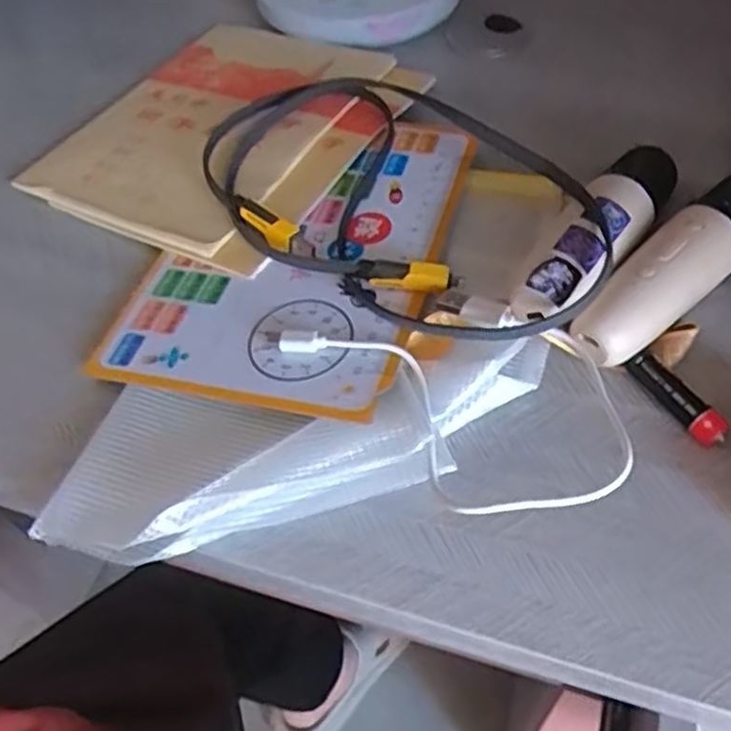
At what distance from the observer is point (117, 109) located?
1.468 ft

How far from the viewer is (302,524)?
282mm

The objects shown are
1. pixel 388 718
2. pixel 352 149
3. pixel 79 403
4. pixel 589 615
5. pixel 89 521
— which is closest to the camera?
pixel 589 615

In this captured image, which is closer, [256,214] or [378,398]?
[378,398]

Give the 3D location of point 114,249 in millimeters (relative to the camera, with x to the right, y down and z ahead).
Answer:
(-129, -60, 378)

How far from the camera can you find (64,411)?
0.325 metres

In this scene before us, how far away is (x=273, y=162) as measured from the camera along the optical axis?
400mm

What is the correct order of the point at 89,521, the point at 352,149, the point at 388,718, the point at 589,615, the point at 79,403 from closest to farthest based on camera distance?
the point at 589,615 < the point at 89,521 < the point at 79,403 < the point at 352,149 < the point at 388,718

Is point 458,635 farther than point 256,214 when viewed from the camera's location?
No

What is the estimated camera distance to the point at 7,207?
1.361 ft

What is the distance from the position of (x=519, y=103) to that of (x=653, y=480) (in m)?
0.283

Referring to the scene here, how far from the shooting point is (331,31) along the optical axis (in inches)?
18.79

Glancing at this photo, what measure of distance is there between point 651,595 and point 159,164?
328 millimetres

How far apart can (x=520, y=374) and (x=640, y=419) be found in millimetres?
53

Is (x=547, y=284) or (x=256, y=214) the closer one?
(x=547, y=284)

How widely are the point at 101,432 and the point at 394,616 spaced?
0.142m

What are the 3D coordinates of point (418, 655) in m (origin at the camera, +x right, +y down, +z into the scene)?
(0.069, 0.370, 0.946)

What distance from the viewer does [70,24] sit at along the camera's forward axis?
544 millimetres

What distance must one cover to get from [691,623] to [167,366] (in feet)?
0.763

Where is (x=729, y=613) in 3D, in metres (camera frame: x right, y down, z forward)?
(0.128, 0.087, 0.254)

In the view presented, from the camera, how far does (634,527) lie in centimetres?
27.4

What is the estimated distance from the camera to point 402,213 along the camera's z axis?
1.208 feet
